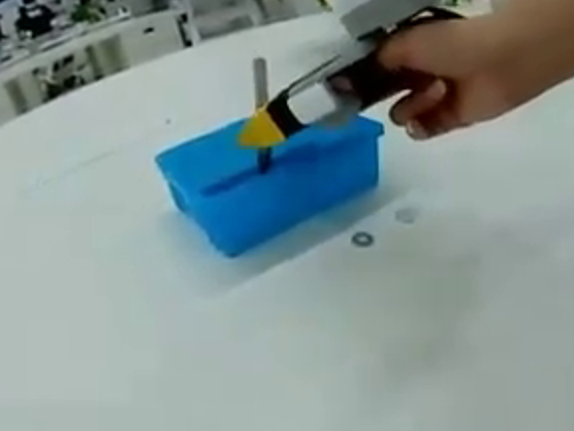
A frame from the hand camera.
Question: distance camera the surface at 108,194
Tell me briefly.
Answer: About 43.2 centimetres from the camera.

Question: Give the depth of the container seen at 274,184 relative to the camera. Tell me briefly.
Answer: Around 30.4 centimetres.

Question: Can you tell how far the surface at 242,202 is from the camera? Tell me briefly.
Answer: Estimated at 29.3 centimetres.

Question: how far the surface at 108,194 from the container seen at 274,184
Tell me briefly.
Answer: Approximately 22.5 centimetres.

